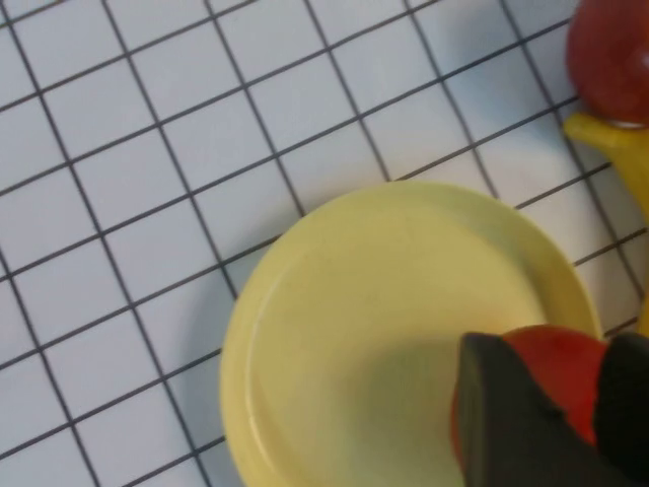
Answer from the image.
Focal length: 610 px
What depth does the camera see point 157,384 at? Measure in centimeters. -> approximately 31.5 centimeters
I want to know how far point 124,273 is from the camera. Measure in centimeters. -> approximately 32.0 centimeters
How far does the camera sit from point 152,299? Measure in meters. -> approximately 0.319 meters
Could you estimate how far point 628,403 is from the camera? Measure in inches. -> approximately 4.2 inches
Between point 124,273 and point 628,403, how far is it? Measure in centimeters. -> approximately 26.5 centimeters
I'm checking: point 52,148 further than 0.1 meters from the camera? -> yep
